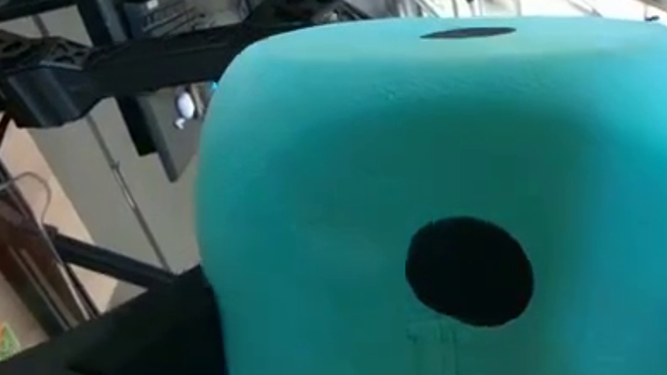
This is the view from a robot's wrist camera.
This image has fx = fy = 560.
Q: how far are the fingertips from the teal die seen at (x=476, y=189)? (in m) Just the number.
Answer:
0.043
